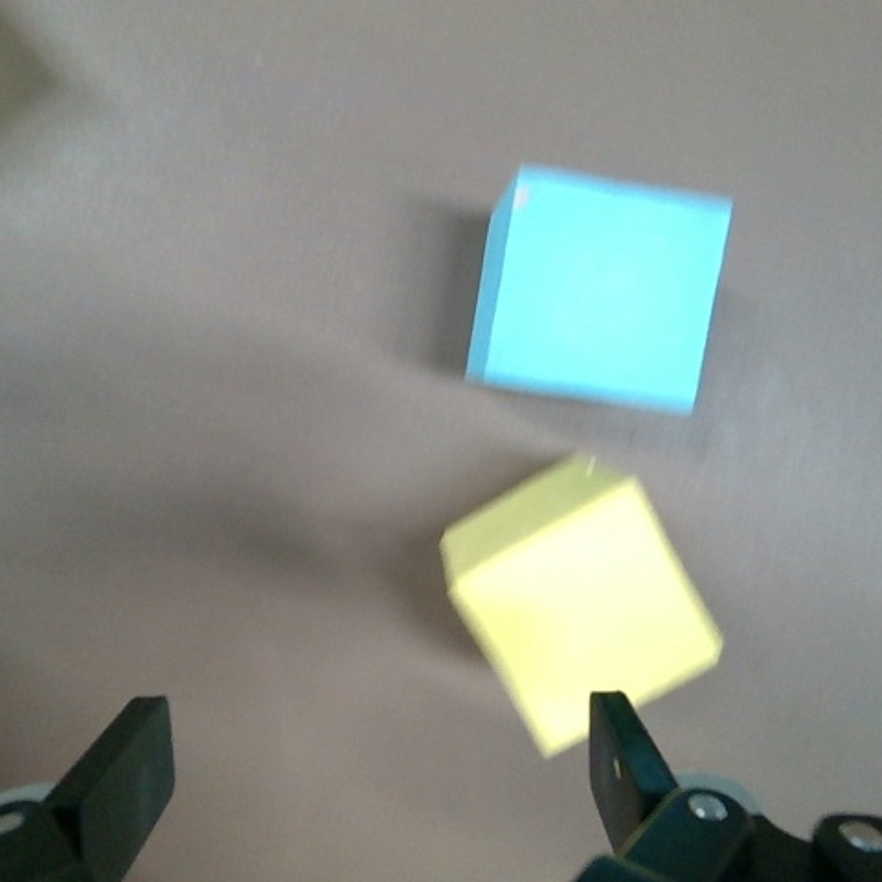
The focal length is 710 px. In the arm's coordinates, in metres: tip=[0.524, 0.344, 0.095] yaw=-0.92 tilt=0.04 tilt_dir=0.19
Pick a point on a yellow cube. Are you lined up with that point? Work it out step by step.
Yellow cube: at (581, 601)
Where the gripper would land: (392, 585)
Error right in the image ≈ 0.055 m
Error up in the image ≈ 0.011 m, after correcting for the viewing angle (in raw pixels, the point is below the landing spot)
Image right, in the arm's axes = (cos(yaw), sin(yaw)) = (cos(-0.92), sin(-0.92)) = (0.606, -0.796)
Image up, in the arm's axes = (-sin(yaw), cos(yaw)) = (0.796, 0.606)
Move = error right × image right + error up × image up = 0.055 × (0.606, -0.796) + 0.011 × (0.796, 0.606) = (0.042, -0.037) m
Target = tip + move = (0.524, 0.344) + (0.042, -0.037) = (0.566, 0.307) m
Distance to move = √(0.042² + (-0.037)²) = 0.056 m
Lined up (within 0.02 m)? 0.056 ≥ 0.02, so no
